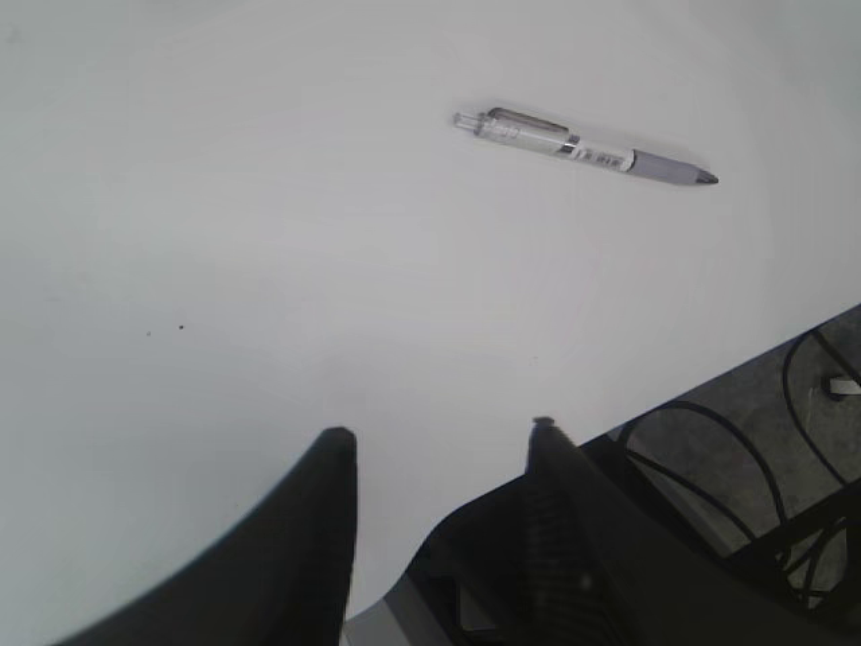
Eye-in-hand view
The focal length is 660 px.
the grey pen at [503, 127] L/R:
right
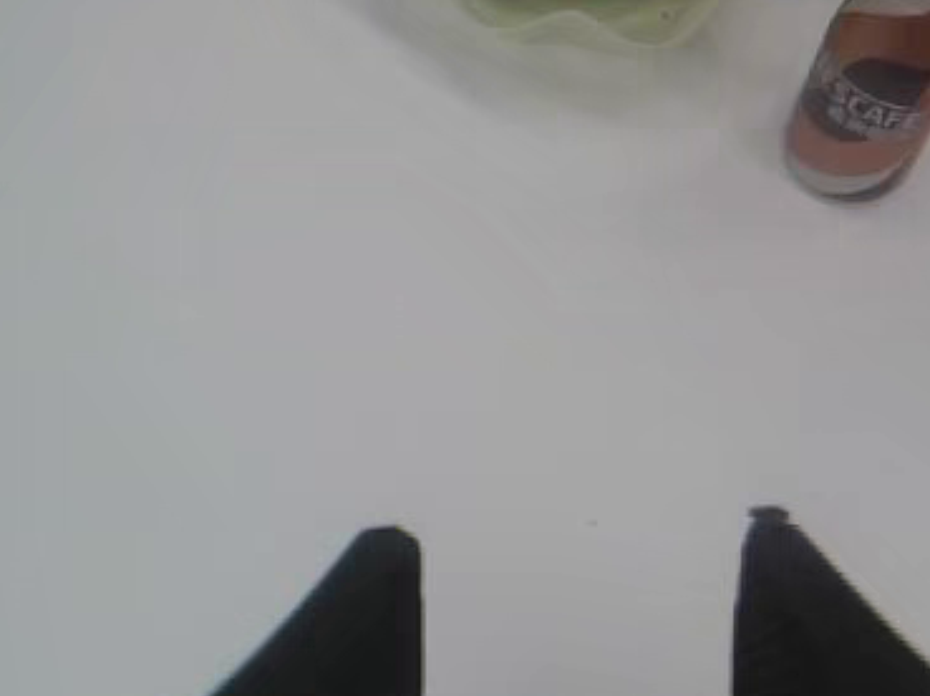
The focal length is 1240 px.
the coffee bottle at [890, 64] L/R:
right
